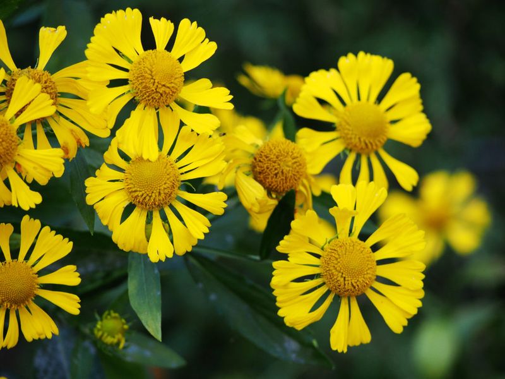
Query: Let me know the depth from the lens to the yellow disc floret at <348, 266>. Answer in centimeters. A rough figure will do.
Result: 25
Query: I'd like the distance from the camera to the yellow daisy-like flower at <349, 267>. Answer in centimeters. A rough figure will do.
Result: 25
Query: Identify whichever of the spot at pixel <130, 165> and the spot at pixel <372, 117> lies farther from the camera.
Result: spot at pixel <372, 117>
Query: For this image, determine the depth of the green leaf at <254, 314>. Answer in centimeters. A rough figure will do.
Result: 27
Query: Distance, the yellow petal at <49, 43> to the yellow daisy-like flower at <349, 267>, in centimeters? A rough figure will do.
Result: 10
